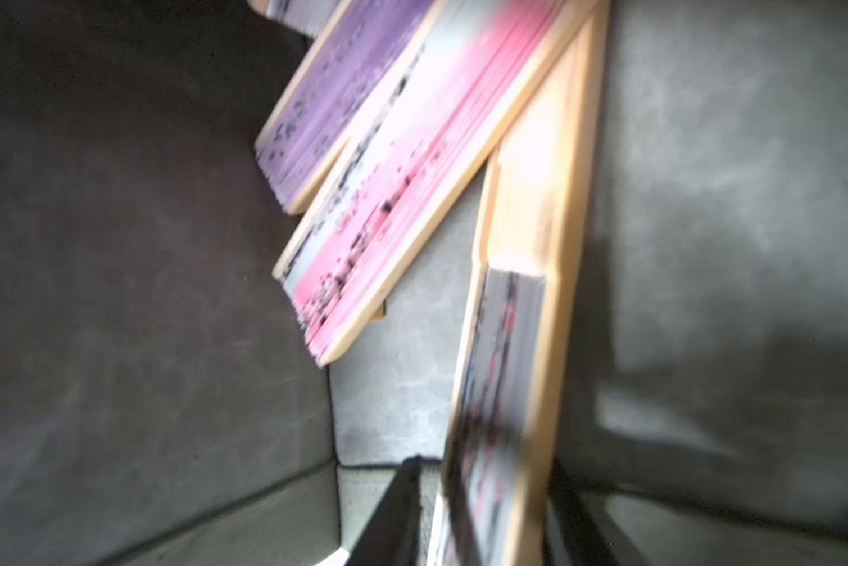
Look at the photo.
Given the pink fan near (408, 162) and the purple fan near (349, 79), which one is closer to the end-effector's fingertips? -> pink fan
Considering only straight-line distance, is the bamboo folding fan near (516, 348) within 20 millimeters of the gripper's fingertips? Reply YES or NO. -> NO
